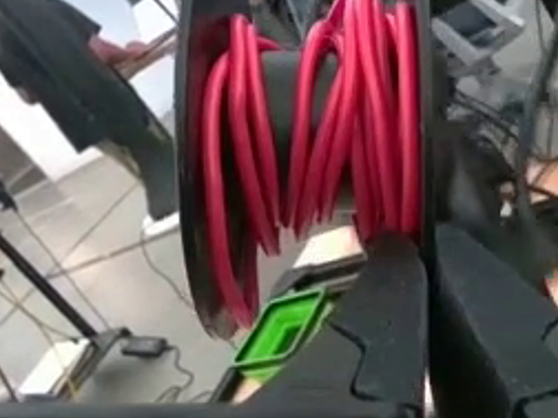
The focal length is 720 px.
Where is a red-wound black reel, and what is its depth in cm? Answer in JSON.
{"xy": [218, 43], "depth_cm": 11.9}
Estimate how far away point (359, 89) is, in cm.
11.1
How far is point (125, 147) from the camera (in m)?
2.26
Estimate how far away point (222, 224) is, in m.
0.11
